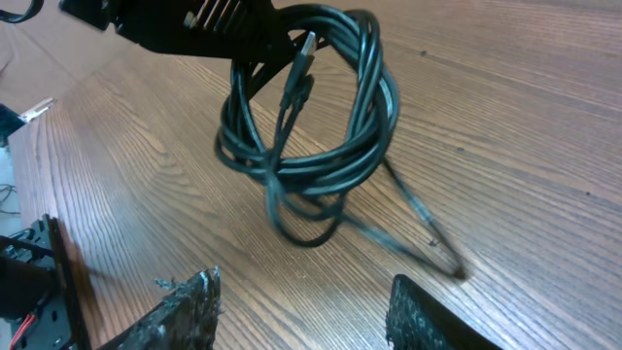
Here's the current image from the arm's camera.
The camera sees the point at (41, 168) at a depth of 61.5cm.
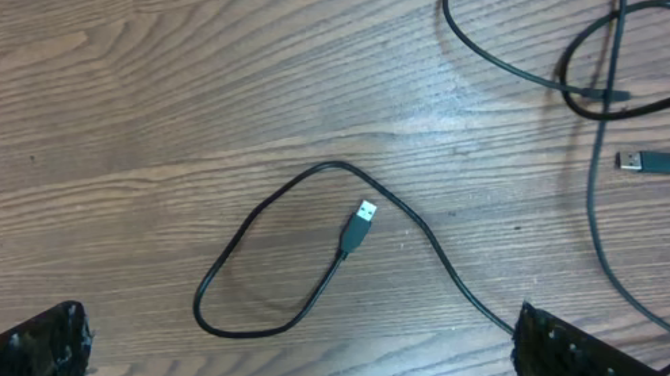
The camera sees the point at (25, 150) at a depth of 36.2cm.
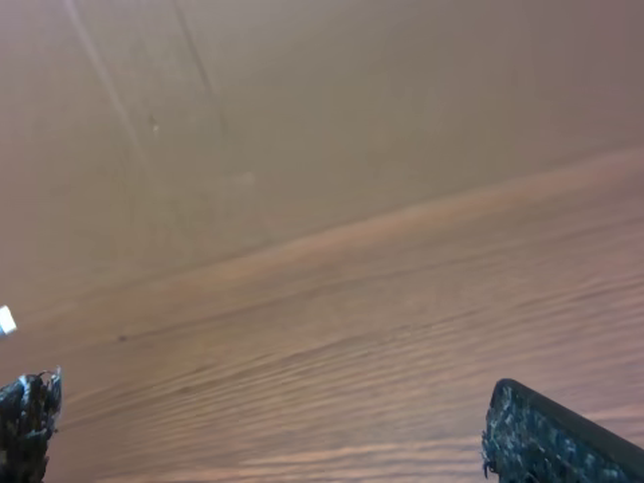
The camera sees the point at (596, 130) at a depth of 57.2cm.
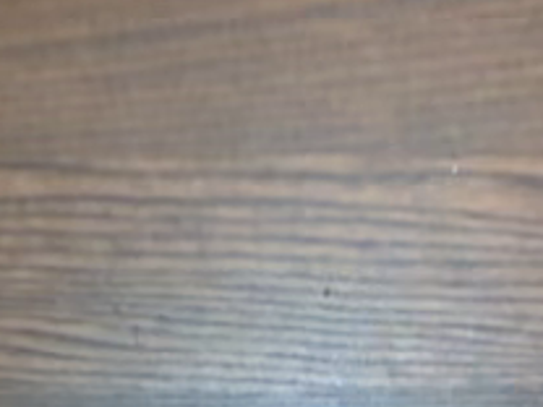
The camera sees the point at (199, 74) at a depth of 27.8cm.
